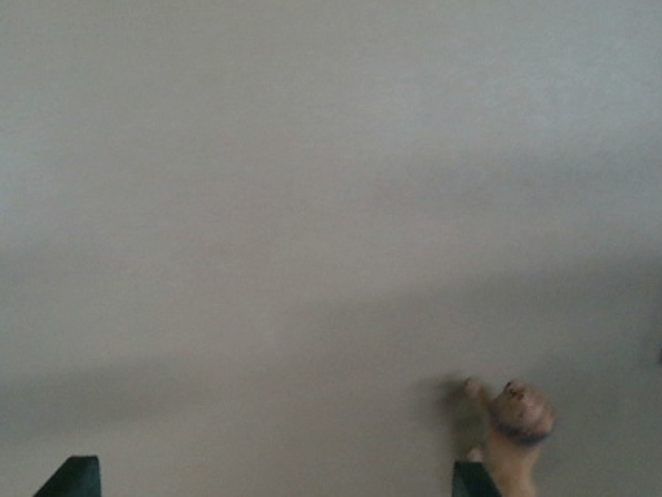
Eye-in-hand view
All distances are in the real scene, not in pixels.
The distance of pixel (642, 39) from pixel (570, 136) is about 8 centimeters.
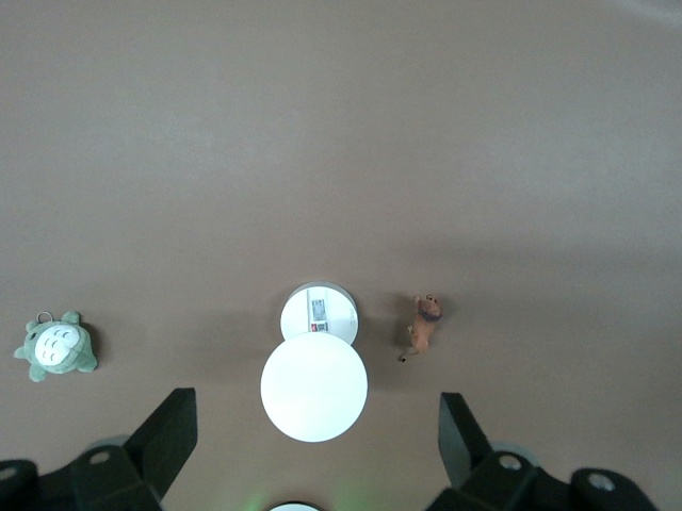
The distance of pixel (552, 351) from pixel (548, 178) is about 28 centimeters.
